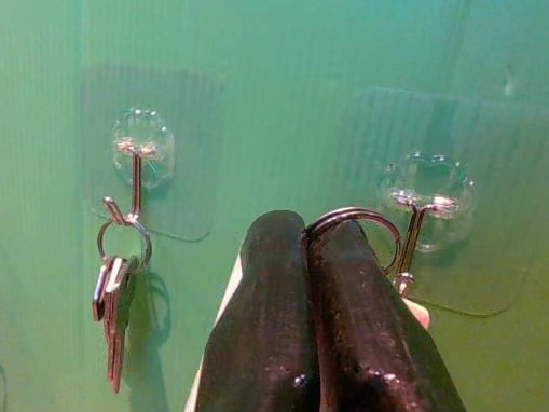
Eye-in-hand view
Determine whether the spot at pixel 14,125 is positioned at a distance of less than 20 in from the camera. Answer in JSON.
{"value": true}

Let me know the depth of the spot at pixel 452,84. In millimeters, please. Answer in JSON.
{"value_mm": 117}

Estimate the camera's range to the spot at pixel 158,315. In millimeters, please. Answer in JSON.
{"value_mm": 174}

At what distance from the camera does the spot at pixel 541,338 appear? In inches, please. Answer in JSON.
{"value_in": 4.9}

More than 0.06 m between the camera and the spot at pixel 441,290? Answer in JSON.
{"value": true}

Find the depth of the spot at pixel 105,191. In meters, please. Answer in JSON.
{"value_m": 0.169}

